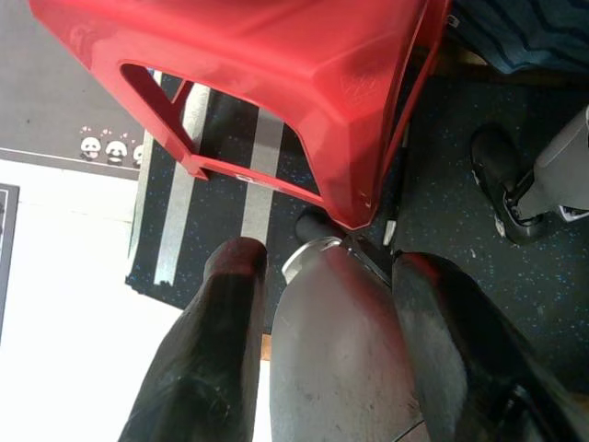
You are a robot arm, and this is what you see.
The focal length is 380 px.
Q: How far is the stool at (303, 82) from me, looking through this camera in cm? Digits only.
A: 24.0
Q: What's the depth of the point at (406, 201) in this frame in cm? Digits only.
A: 64.6
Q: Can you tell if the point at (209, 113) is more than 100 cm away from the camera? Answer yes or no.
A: no
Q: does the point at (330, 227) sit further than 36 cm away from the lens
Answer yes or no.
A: yes
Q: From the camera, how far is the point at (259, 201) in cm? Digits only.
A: 65.8
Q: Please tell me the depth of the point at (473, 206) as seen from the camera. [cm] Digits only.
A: 63.2
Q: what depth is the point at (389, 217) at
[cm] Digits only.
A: 65.2
